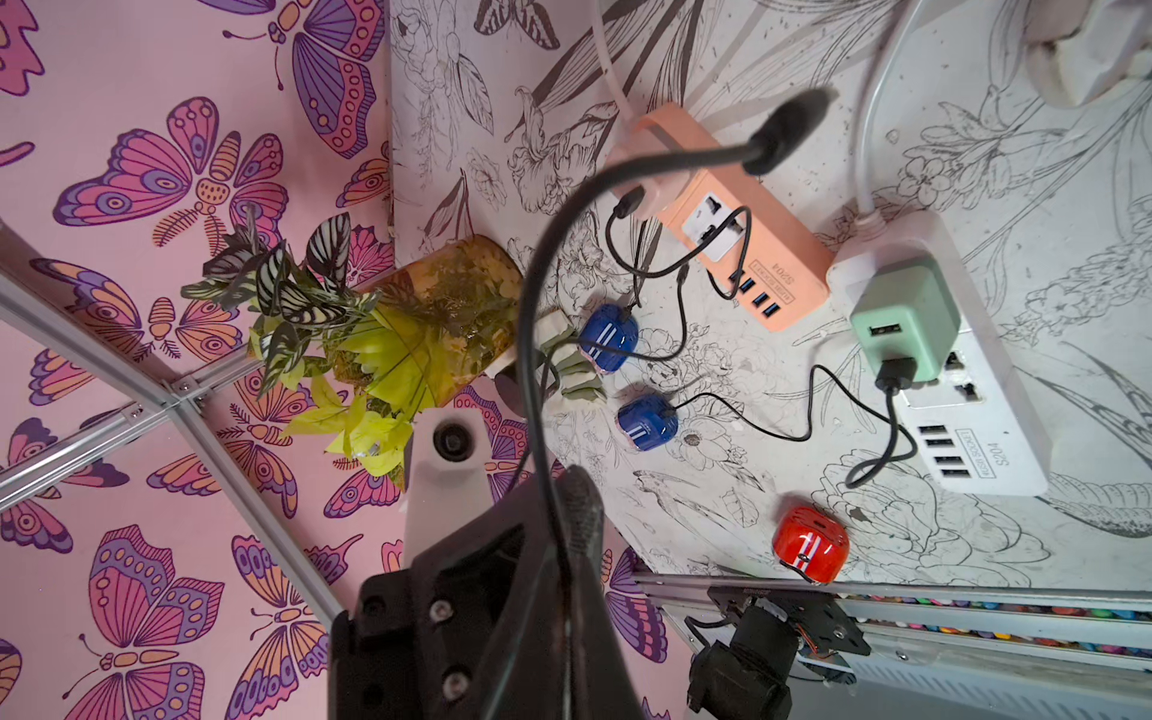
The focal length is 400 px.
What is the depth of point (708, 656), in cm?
46.8
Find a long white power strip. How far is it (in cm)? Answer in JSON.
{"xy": [972, 437], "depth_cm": 22.8}
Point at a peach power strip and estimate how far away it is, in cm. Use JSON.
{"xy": [756, 252], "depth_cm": 25.5}
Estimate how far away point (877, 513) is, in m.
0.34
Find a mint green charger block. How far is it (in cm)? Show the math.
Position in the image: (904, 317)
Endpoints: (882, 268), (932, 380)
Span in the image = √((932 − 882)² + (380 − 268)²) = 123 px
Physical span ≈ 5.5 cm
Depth = focal length × physical span / span in the image = 400 × 5.5 / 123 = 17.9 cm
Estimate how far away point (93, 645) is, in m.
0.52
